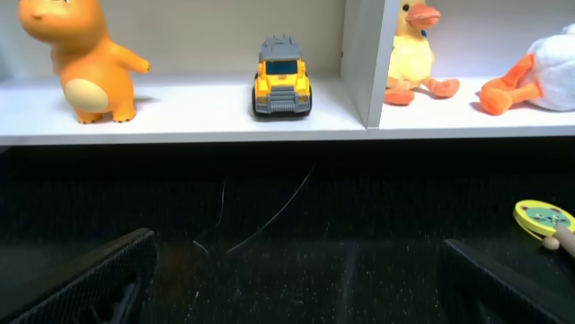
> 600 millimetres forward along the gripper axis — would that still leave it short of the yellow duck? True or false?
false
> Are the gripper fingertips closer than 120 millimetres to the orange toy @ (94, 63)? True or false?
false
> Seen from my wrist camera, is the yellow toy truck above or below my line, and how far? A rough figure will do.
up: 11 millimetres
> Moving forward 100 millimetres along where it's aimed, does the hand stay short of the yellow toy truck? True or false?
true
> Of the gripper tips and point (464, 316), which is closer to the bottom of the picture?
point (464, 316)
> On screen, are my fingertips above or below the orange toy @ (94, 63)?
below
